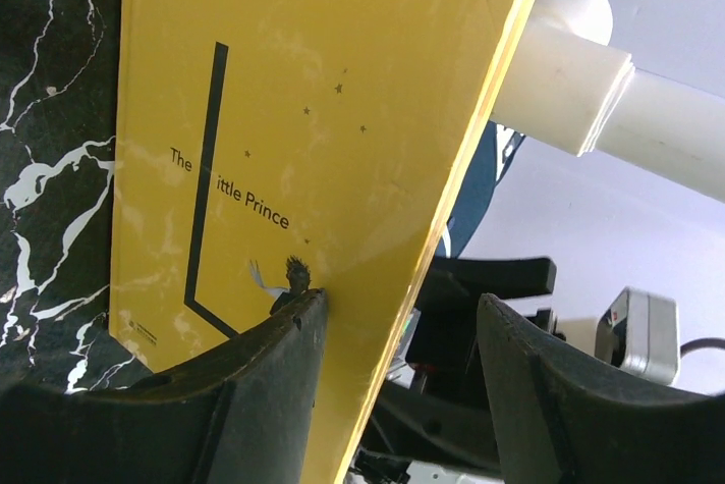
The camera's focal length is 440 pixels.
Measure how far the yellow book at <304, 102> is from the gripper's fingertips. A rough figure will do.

0.07 m

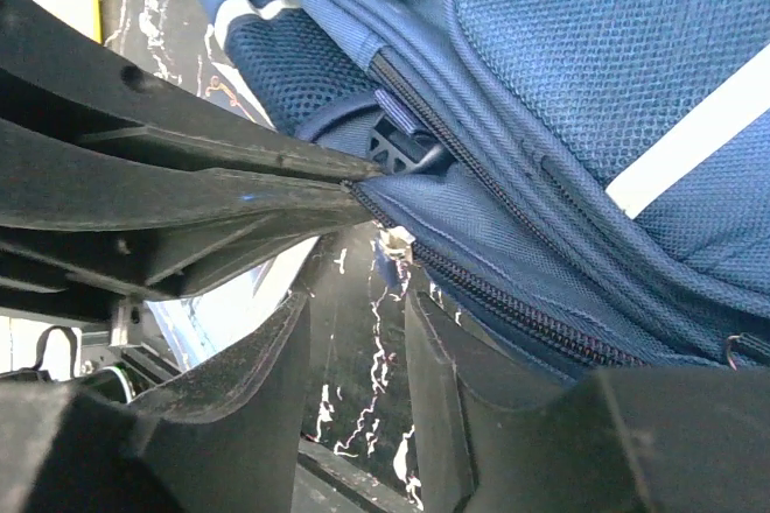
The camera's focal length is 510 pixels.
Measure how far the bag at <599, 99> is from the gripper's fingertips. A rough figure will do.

0.08 m

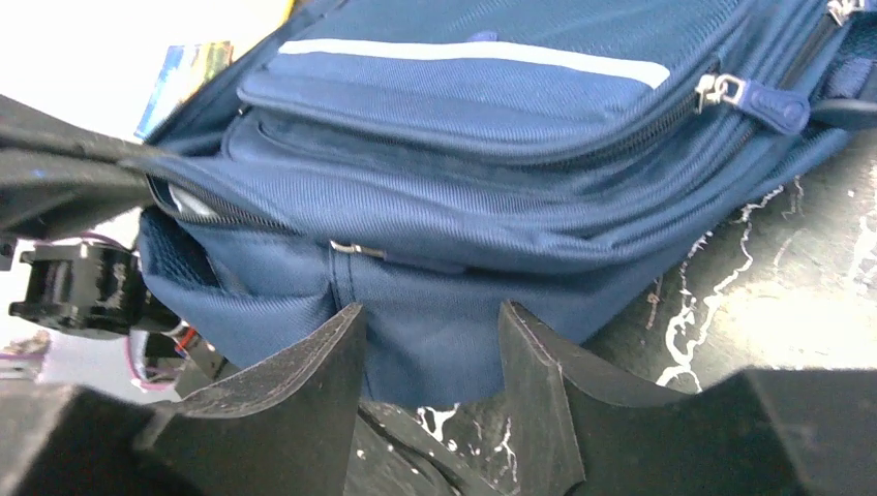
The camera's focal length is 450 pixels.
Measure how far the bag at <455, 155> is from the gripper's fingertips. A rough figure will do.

0.05 m

